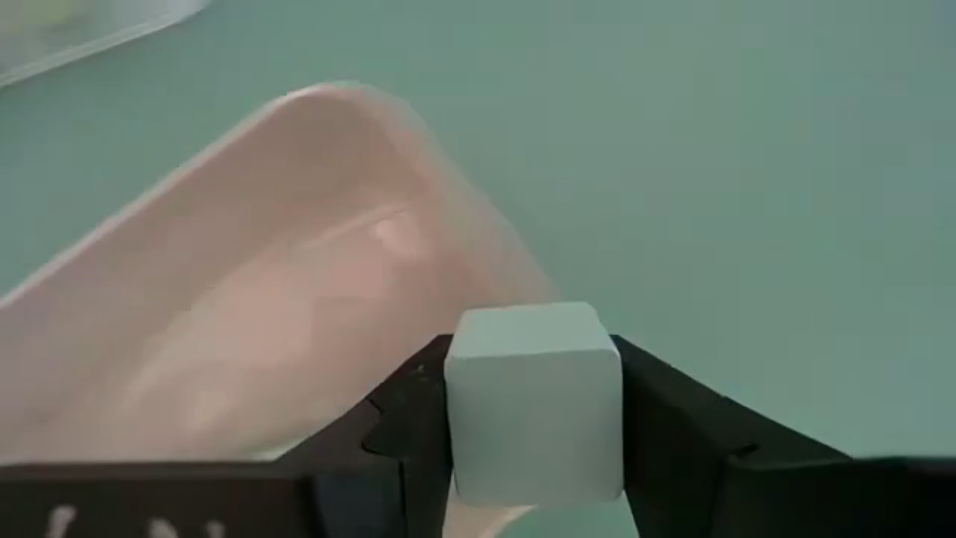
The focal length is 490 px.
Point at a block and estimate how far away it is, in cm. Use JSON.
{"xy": [532, 363], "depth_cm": 8.1}
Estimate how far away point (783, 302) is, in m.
0.245
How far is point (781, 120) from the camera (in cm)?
24.7
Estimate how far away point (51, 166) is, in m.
0.195
